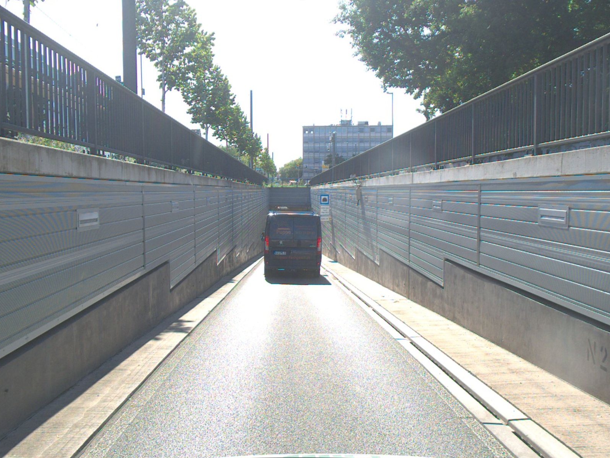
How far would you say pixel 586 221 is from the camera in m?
5.87

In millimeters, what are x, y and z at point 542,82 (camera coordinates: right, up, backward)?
(2855, 1676, -7405)

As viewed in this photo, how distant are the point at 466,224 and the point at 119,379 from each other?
5.83m

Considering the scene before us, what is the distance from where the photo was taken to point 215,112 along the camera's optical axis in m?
28.3

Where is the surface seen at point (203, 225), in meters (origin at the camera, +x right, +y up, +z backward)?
(-2.48, 0.07, -14.98)

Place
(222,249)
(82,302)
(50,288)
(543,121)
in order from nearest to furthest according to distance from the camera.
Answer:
(50,288) → (82,302) → (543,121) → (222,249)

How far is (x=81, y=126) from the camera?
6.73 m

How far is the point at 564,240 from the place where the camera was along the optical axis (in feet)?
20.7

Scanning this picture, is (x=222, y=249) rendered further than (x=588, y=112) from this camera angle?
Yes

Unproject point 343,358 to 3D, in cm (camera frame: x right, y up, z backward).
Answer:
(48, -153, -767)

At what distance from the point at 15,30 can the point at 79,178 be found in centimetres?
156

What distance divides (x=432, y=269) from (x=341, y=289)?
5.87 metres

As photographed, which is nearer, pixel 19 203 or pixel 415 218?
pixel 19 203

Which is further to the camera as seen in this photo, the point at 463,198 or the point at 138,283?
the point at 463,198

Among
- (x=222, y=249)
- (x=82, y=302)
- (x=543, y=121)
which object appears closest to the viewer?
(x=82, y=302)

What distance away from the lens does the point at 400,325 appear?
10.4m

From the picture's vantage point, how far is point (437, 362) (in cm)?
757

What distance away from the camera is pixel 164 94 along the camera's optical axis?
18504 millimetres

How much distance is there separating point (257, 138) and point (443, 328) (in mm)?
49548

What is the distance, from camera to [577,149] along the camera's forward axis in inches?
266

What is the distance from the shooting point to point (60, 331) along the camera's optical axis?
218 inches

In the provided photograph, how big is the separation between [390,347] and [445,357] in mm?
997

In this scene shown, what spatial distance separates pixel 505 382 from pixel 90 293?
14.3 ft
